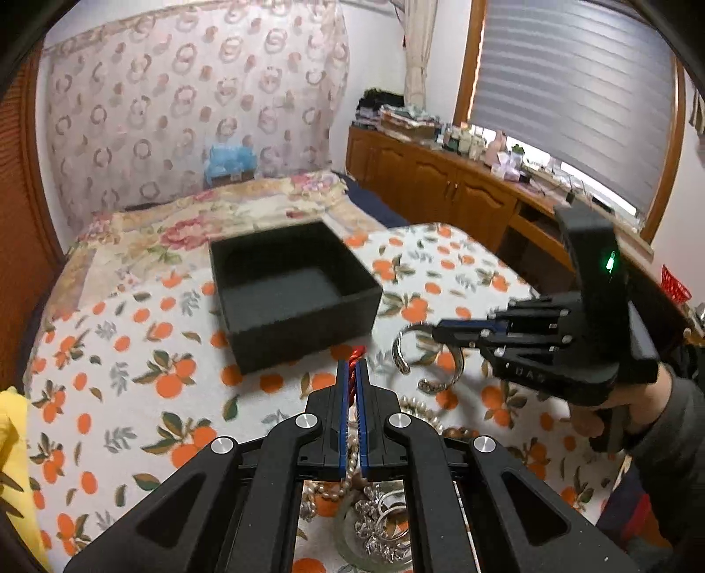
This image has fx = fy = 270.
Of pixel [285, 487] and pixel [439, 407], the shallower in depth is pixel [285, 487].
The scene depth at pixel [173, 385] is 18.5 centimeters.
The camera sees pixel [354, 318] at a depth of 22.8 centimeters.
From the lens, pixel [533, 108] is about 107.5 centimeters away.
Taking pixel [510, 328] as the reference, pixel [187, 185] is farther away by 138.4 centimeters.
